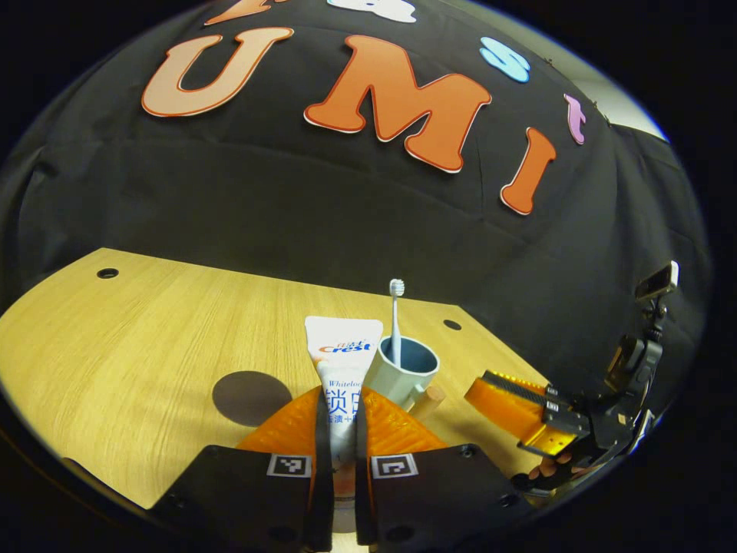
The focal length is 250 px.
[request] the depth at point <371, 416> in meters? Answer in JSON.
[reply] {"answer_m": 0.102}
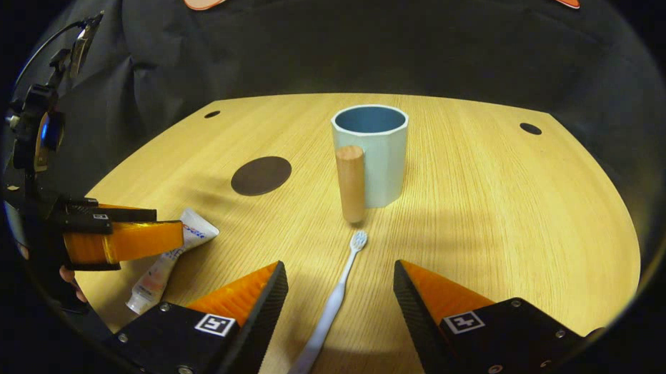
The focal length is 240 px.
[request] the depth at the toothbrush at <331, 309> in meters? Answer in JSON.
[reply] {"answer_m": 0.169}
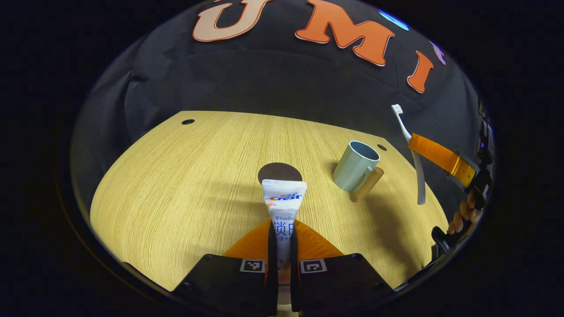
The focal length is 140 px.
[request] the depth at point <293, 190> in meters? Answer in JSON.
[reply] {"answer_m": 0.124}
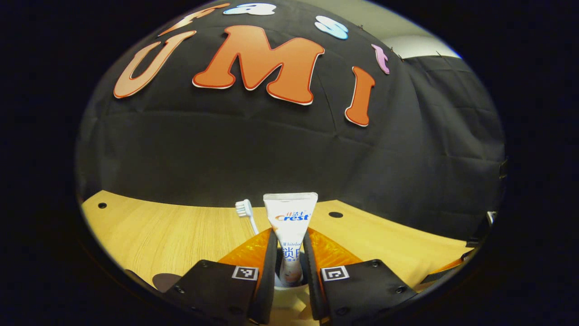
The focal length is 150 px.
[request] the depth at the toothpaste at <289, 226> in meters? Answer in JSON.
[reply] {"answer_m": 0.119}
